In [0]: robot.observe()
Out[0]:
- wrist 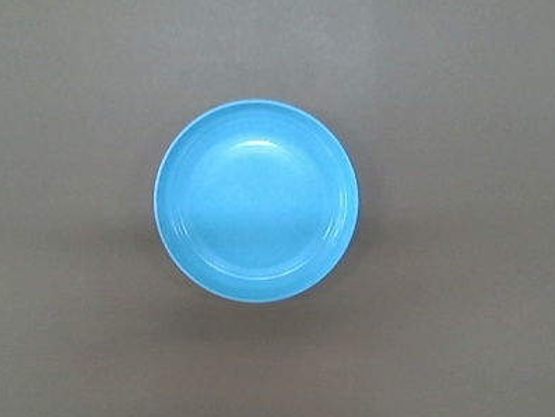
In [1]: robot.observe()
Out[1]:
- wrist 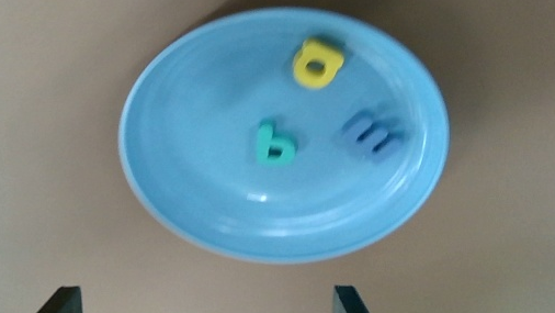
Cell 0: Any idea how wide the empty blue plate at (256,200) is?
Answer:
19.6 centimeters
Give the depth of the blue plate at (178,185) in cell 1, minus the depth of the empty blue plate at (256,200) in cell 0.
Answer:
-24.8 centimeters
